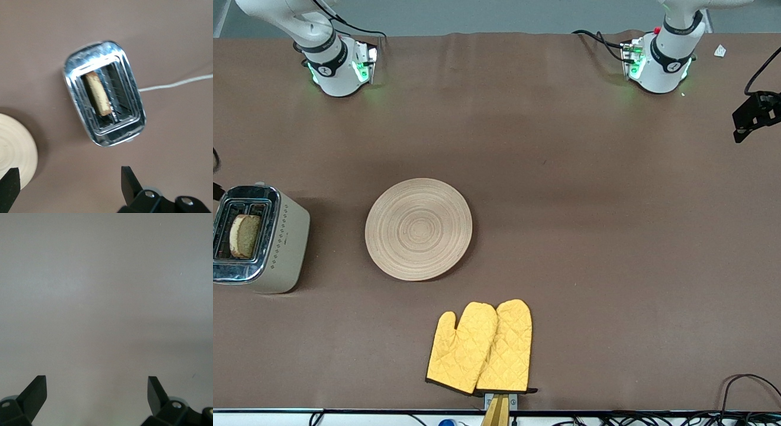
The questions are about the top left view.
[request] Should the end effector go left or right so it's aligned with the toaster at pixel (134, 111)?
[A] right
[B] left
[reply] A
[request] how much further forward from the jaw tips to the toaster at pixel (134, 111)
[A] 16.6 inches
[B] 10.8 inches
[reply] B
